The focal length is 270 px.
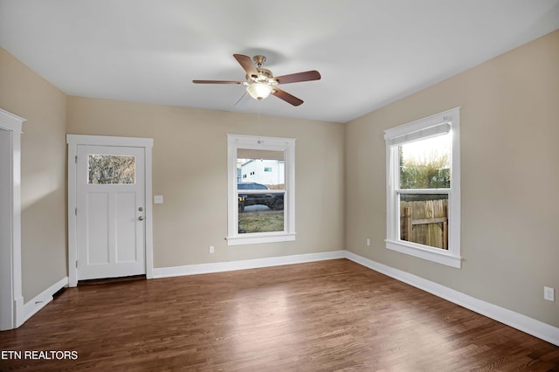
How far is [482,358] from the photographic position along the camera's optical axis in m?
2.09

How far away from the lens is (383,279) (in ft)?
12.8

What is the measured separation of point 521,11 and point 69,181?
515 cm

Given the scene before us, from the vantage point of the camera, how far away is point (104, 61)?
106 inches

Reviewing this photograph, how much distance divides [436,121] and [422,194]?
0.97 metres

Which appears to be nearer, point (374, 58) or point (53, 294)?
point (374, 58)

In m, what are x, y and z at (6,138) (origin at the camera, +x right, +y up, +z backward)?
(-2.61, 0.45, -2.53)

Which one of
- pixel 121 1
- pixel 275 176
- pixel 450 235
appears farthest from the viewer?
pixel 275 176

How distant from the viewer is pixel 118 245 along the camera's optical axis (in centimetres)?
389

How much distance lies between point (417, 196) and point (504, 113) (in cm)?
143

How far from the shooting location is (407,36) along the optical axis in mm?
2283

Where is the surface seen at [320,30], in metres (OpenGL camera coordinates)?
(0.34, 1.29, -2.19)

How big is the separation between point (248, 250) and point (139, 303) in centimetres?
182

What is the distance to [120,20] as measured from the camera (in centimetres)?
206

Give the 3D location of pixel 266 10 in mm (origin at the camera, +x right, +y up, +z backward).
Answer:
(-93, 1292, -1958)

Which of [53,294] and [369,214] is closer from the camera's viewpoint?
[53,294]

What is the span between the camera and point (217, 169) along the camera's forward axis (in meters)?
4.36

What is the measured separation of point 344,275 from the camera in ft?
13.4

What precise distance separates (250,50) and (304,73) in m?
0.63

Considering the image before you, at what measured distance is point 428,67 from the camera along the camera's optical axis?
9.45 feet

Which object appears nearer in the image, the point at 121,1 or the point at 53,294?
the point at 121,1

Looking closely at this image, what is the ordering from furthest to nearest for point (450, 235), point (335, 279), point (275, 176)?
point (275, 176)
point (335, 279)
point (450, 235)

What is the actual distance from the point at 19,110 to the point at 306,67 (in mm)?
2967
